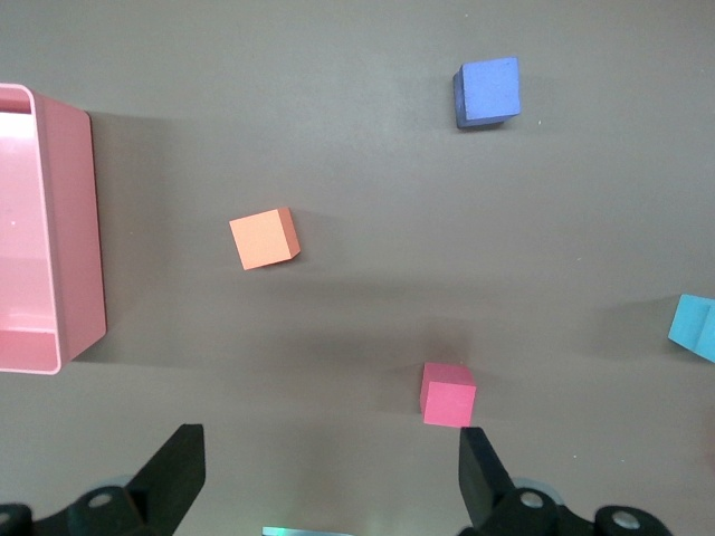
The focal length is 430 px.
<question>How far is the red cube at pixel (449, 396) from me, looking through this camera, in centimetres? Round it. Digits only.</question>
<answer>54</answer>
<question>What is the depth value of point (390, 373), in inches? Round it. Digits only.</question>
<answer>24</answer>
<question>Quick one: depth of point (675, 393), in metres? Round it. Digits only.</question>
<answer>0.59</answer>
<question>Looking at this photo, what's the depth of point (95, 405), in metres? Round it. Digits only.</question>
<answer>0.63</answer>
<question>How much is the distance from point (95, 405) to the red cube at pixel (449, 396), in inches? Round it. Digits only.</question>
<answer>20</answer>
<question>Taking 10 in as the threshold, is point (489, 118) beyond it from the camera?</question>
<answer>Yes</answer>
